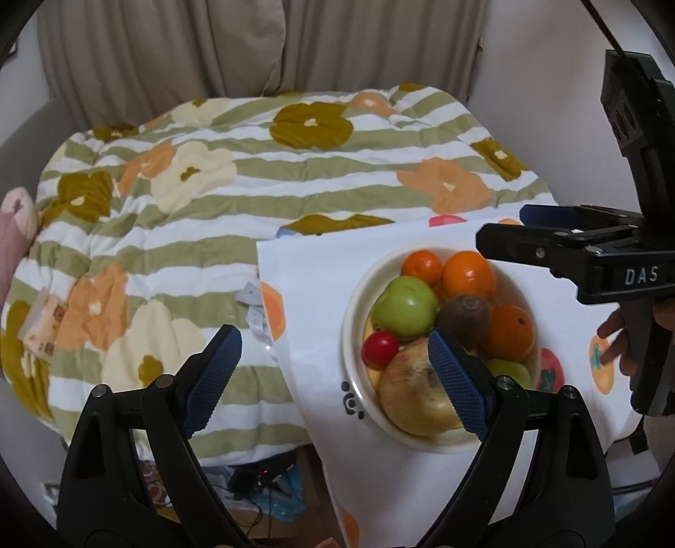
A string stretched from point x=553, y=247 to point x=185, y=173 would measure 77 cm.
For point x=288, y=179 versus point x=133, y=330, the deeper object is point x=288, y=179.
Point x=185, y=173 appears at a camera distance of 61 cm.
